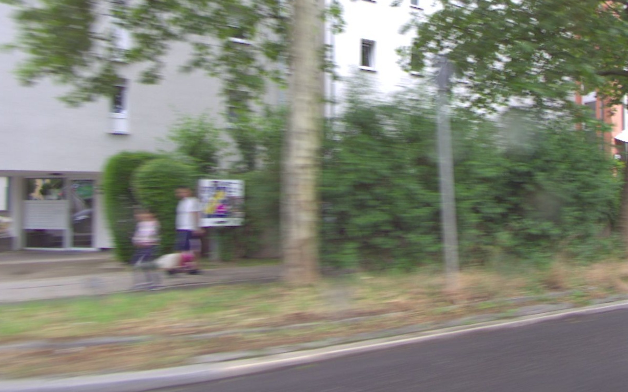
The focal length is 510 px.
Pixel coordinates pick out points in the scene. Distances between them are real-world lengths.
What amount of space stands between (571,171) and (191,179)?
8.36 meters

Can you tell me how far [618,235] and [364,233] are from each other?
18.4 feet

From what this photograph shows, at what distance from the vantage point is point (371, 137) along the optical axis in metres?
7.98

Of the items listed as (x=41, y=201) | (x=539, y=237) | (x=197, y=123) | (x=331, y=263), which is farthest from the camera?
(x=41, y=201)

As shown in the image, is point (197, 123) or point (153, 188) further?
point (197, 123)

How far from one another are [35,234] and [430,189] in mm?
17653

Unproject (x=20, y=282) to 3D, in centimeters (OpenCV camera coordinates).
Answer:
(-511, 145, 938)

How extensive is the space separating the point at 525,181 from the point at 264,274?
507cm

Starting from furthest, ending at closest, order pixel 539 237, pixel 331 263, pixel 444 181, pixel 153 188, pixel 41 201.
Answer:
1. pixel 41 201
2. pixel 153 188
3. pixel 539 237
4. pixel 331 263
5. pixel 444 181

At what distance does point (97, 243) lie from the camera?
16.4 meters

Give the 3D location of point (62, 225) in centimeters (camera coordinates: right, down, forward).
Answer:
(-798, 90, 1697)

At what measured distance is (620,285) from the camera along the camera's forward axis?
7.26 m

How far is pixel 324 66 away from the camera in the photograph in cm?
1050

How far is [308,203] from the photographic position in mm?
6574

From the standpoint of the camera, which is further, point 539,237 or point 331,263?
point 539,237

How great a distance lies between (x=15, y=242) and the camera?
17.4 m

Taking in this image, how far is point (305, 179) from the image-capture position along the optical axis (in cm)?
656

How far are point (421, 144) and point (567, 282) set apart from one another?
2.80 metres

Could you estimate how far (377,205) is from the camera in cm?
713

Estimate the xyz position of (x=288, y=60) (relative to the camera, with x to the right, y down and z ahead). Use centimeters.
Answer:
(-32, -166, 652)

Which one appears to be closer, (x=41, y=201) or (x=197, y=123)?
(x=197, y=123)

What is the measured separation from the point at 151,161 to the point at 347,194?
6452 mm

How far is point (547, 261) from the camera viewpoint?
6.96m
